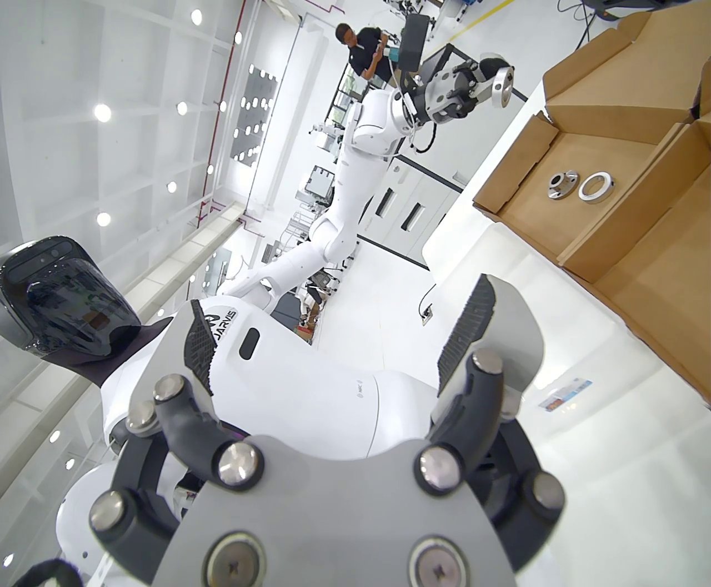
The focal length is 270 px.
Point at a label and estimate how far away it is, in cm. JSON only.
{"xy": [564, 394], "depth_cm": 33.8}
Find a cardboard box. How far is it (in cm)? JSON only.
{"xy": [608, 78], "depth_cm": 40.1}
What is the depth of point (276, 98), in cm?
604.2
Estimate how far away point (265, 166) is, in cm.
653.6
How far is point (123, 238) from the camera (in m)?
5.057
